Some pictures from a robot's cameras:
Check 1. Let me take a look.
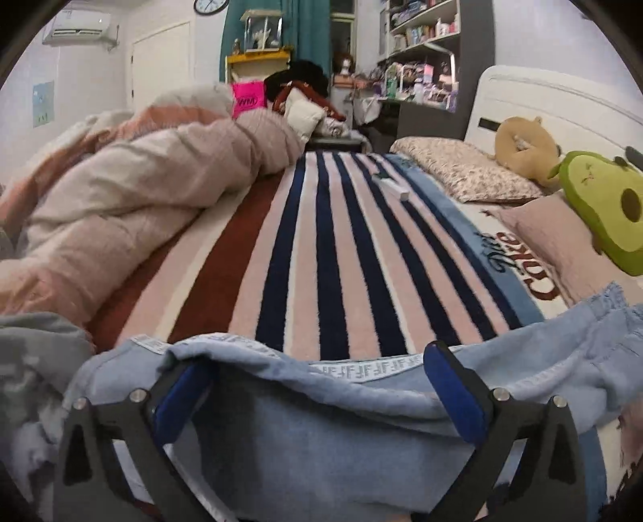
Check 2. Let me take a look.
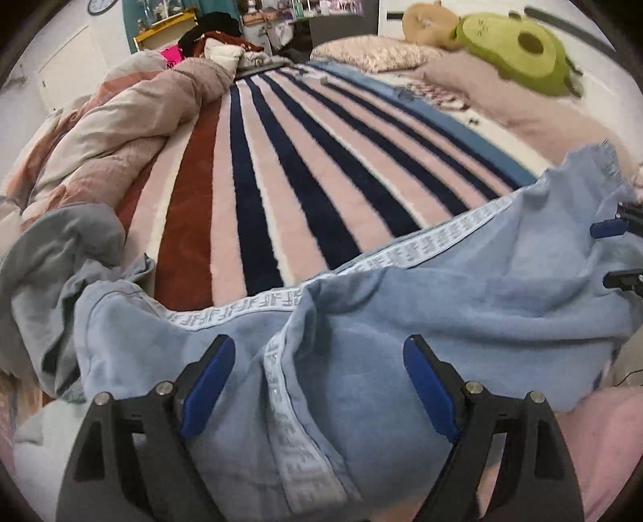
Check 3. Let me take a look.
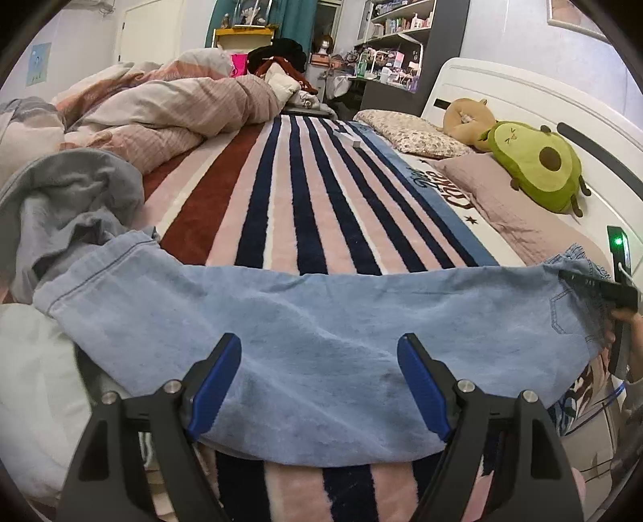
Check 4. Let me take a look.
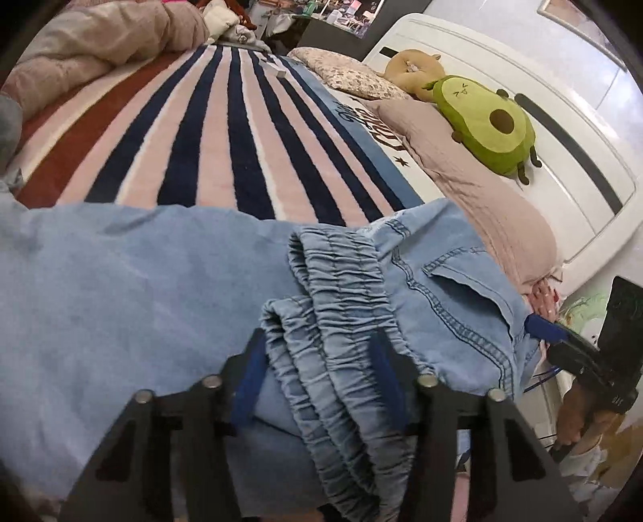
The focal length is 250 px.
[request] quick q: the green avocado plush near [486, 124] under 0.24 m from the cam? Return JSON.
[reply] {"estimate": false}
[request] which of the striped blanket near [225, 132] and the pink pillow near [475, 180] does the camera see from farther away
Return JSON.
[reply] {"estimate": "pink pillow"}
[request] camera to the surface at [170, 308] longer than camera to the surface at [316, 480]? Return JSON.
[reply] {"estimate": true}
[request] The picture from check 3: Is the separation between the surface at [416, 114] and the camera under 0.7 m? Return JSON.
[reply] {"estimate": false}
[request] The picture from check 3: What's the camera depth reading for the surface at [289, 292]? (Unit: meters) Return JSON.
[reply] {"estimate_m": 0.234}
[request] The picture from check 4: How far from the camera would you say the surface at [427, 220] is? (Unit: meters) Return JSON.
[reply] {"estimate_m": 0.192}
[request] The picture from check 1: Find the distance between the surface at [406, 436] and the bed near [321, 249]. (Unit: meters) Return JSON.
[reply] {"estimate_m": 0.305}
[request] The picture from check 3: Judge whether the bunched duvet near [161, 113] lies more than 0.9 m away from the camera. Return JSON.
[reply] {"estimate": false}
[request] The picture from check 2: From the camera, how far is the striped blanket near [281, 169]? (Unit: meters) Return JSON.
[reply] {"estimate_m": 0.315}
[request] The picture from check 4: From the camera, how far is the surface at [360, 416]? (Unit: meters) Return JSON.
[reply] {"estimate_m": 0.097}
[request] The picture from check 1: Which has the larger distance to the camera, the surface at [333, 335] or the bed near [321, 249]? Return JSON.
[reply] {"estimate": "bed near [321, 249]"}
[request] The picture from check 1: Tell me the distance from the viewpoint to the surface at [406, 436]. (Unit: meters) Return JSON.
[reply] {"estimate_m": 0.159}
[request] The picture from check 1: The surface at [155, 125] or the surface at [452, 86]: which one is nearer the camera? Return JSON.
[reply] {"estimate": "surface at [155, 125]"}
